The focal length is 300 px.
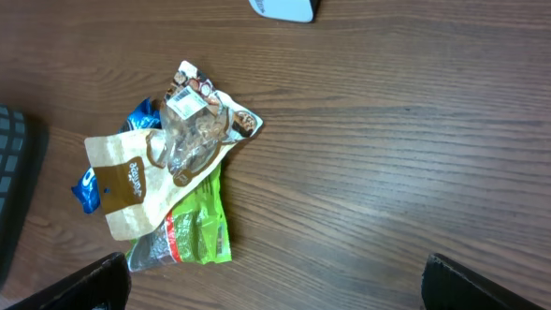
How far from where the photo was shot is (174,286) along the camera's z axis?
411 mm

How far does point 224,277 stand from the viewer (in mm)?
385

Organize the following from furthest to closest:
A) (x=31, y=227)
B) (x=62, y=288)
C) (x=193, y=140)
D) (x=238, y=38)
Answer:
(x=31, y=227) > (x=238, y=38) > (x=193, y=140) > (x=62, y=288)

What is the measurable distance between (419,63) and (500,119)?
0.098m

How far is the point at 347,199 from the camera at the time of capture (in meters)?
0.342

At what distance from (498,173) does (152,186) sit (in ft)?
1.257

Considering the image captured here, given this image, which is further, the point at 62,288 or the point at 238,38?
the point at 238,38

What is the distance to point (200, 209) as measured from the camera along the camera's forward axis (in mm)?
380

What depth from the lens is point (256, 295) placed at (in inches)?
14.36

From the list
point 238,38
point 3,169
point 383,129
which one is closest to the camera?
point 383,129

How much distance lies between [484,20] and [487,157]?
5.74 inches

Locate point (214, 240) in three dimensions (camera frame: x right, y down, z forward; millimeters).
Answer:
(-74, 104, 369)

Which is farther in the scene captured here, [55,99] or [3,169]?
[55,99]

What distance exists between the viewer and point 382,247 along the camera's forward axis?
12.63 inches

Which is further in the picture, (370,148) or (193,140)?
(193,140)

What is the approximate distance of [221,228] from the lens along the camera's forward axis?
0.367 meters

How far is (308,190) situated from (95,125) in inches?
15.44

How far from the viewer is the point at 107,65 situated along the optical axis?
530 mm

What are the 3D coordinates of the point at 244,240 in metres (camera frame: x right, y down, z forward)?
(-0.039, 0.107, 0.382)

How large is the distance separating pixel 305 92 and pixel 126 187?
26.5cm

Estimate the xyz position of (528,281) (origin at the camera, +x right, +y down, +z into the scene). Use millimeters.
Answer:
(228, 114, 271)

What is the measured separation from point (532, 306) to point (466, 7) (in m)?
0.360

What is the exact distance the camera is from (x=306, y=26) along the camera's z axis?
0.395 meters
